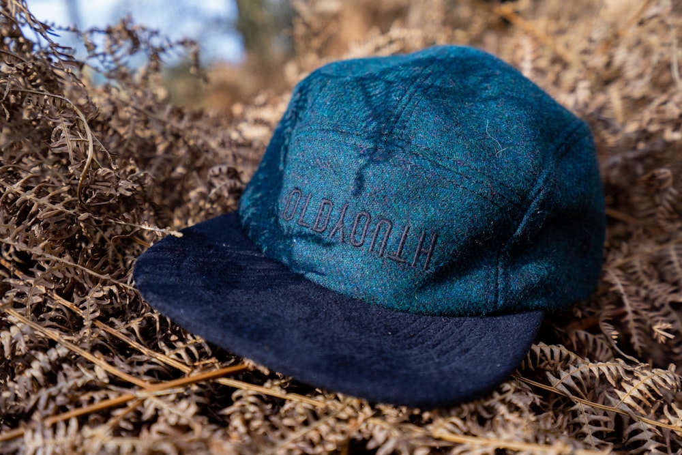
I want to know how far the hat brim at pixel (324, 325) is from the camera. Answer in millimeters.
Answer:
296 millimeters
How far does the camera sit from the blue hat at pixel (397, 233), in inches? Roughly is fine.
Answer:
12 inches
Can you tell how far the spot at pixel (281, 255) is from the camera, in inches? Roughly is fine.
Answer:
13 inches
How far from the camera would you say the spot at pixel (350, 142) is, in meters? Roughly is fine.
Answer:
0.33 meters
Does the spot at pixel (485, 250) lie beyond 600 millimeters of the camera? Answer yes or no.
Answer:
no
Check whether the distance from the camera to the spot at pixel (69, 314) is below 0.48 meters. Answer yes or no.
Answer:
yes
